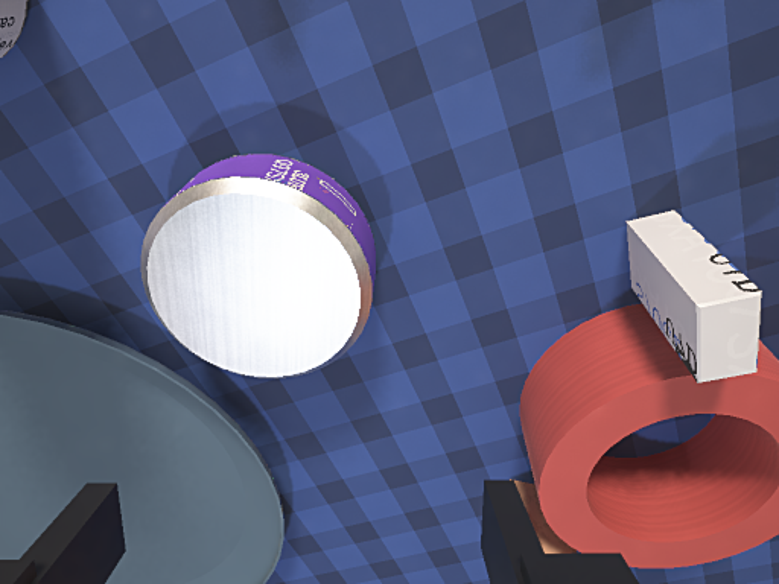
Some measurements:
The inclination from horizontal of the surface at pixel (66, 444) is 0 degrees.
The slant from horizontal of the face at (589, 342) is 90 degrees.
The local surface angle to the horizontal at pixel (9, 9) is 90 degrees.
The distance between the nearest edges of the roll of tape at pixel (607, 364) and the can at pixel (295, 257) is 0.086 m.
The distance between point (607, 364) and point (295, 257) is 0.127 m.
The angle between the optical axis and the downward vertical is 31 degrees.
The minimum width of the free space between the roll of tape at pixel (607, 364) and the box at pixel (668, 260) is 0.010 m.
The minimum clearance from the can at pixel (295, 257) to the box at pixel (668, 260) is 0.099 m.
